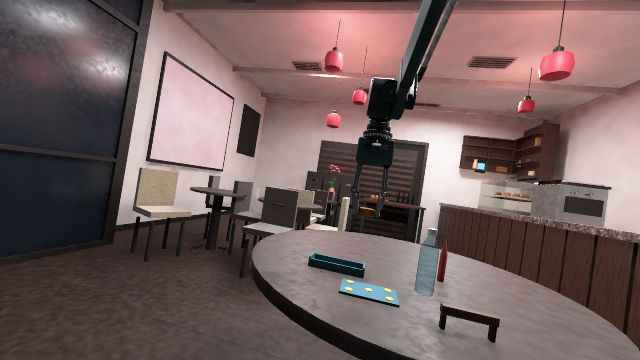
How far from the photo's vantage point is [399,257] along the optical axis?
3.759ft

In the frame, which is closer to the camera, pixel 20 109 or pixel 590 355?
pixel 590 355

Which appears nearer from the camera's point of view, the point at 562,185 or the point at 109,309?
the point at 109,309

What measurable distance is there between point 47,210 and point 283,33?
3.559 metres

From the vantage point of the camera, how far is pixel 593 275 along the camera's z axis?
174.6 centimetres

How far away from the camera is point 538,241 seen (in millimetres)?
2344

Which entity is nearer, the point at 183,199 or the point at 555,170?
the point at 183,199

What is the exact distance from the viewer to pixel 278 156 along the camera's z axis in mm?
6802

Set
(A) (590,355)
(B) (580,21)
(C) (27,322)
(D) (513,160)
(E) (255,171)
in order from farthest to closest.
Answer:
(E) (255,171)
(D) (513,160)
(B) (580,21)
(C) (27,322)
(A) (590,355)

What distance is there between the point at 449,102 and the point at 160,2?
5.530 m

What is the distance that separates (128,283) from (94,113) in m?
1.776

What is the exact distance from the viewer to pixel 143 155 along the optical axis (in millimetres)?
3530

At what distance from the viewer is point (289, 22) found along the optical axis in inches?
137.44

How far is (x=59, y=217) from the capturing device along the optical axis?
2.352 m

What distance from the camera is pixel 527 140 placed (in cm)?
535.1

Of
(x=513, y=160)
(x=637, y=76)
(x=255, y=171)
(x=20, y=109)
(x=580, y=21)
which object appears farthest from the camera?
(x=255, y=171)

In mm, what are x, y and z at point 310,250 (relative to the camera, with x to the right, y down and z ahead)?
(-40, 298, 1032)

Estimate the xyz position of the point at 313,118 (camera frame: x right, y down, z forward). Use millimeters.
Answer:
(-177, -1678, 6649)

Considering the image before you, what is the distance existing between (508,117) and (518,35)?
129.13 inches

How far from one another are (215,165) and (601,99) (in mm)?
7182

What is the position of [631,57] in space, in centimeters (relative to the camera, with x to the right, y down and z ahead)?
(400.5, -157.5, 313.4)

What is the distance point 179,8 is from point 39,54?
1.968 m

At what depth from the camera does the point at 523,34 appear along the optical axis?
302.5 centimetres
